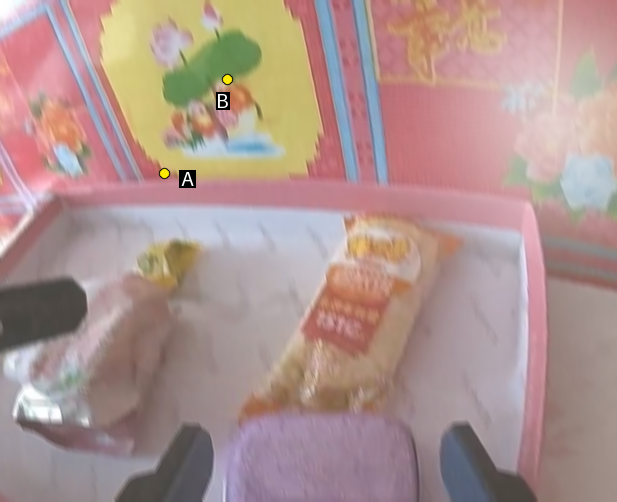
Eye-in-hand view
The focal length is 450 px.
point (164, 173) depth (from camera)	0.240 m.
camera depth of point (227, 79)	0.182 m.
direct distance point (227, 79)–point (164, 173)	0.080 m.
